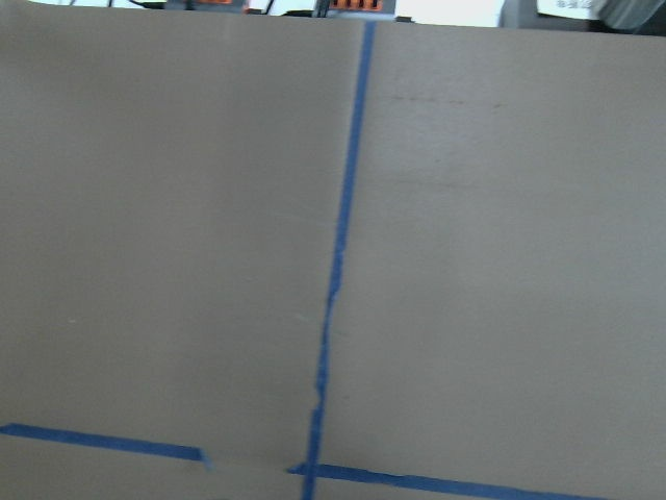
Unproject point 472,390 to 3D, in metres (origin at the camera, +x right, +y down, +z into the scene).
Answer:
(0.111, 0.114, 0.387)

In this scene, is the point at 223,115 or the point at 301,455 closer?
the point at 301,455

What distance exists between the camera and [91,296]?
422 millimetres

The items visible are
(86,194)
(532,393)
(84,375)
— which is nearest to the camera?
(532,393)

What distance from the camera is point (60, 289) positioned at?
0.42 meters

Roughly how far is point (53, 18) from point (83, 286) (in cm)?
27.6

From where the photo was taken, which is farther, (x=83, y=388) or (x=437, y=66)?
(x=437, y=66)

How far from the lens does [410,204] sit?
0.42 meters

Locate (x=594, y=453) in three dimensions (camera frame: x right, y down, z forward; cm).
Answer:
(20.2, 15.9, 37.2)

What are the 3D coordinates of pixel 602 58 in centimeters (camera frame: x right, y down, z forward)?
(24.2, -17.1, 43.4)

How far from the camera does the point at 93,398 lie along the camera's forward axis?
1.326 feet

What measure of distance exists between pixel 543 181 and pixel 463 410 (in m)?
0.21

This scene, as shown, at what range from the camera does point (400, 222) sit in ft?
1.37

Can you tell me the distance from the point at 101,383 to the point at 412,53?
0.40 m

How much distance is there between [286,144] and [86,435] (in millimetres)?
301

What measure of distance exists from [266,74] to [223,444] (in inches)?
12.95

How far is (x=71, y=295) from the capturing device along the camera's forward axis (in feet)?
1.39

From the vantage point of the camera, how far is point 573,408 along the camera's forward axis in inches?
14.94

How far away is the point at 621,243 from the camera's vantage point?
0.40 meters

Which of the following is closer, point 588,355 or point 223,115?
point 588,355

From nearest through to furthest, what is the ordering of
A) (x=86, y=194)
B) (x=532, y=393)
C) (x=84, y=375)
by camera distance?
(x=532, y=393), (x=84, y=375), (x=86, y=194)

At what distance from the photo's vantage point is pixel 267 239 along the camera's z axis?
16.59 inches

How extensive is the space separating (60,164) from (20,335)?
6.24 inches
